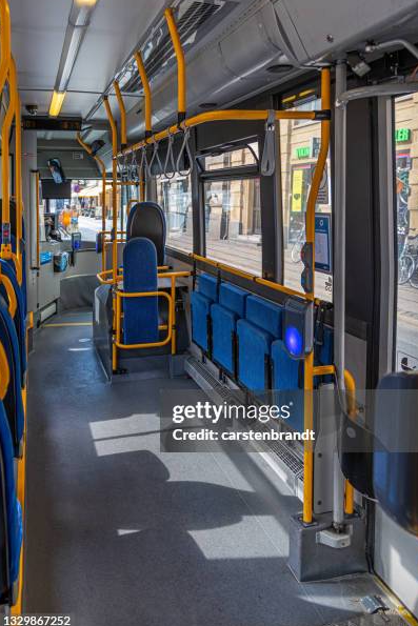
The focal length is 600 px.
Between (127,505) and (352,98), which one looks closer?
(352,98)

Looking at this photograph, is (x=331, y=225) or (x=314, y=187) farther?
(x=331, y=225)

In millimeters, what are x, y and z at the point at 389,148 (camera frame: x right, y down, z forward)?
(837, -763, 2810)

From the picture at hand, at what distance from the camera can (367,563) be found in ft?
9.96

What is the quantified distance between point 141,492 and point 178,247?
13.9 ft

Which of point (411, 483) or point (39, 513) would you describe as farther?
point (39, 513)

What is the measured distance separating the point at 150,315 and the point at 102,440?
1.61 metres

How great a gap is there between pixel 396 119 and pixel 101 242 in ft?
25.2

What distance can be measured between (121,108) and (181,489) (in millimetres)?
3184

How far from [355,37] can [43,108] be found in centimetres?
597

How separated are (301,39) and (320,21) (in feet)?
0.66

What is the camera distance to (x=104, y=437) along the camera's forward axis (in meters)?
4.78

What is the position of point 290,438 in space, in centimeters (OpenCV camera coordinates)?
(57, 88, 423)

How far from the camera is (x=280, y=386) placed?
3923 millimetres

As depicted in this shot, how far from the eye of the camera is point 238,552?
3225 mm

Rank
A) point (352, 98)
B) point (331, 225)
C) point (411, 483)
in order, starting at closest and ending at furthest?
point (411, 483)
point (352, 98)
point (331, 225)

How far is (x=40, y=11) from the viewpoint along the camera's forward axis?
11.5 feet

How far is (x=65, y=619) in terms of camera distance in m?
2.70

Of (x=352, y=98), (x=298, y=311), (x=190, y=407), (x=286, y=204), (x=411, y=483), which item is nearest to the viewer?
(x=411, y=483)

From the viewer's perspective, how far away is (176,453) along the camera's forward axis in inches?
177

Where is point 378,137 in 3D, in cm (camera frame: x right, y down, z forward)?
(79, -82, 281)

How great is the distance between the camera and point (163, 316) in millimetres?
6465

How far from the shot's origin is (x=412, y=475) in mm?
1237
